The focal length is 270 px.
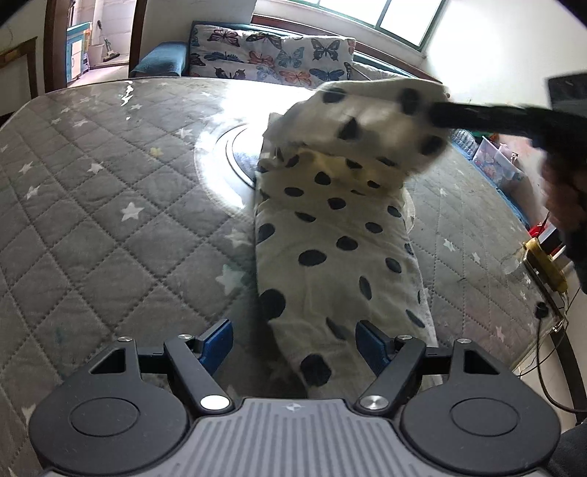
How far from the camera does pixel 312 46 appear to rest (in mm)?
1421

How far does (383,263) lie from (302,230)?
7.3cm

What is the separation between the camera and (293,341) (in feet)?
0.526

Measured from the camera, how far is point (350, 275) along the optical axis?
0.198m

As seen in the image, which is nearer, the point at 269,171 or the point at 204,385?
the point at 204,385

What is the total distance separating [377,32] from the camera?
6.406 ft

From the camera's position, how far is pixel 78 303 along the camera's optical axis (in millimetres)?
147

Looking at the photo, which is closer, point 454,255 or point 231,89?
point 454,255

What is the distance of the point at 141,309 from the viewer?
16.3cm

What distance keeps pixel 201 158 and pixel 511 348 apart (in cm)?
43.3

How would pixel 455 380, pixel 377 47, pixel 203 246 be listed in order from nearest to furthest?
pixel 455 380 < pixel 203 246 < pixel 377 47

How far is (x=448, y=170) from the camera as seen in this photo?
1.682 ft

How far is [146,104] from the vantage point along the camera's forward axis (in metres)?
0.340

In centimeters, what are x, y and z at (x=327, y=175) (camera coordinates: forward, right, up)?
(29.0, 3.5, 9.0)

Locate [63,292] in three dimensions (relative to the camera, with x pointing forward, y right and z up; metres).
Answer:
(0.146, -0.172, -0.027)

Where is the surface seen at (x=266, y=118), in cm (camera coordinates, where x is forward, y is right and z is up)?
(40.1, -4.7, 22.5)

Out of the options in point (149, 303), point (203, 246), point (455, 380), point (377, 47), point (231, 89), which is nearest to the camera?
point (455, 380)

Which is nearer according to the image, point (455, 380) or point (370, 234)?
point (455, 380)

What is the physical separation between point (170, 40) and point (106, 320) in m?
1.934

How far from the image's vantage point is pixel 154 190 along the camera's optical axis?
0.233 meters

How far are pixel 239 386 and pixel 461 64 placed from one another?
3093 millimetres

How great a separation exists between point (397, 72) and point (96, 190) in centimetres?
232.9

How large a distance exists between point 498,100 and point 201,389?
8.944 feet
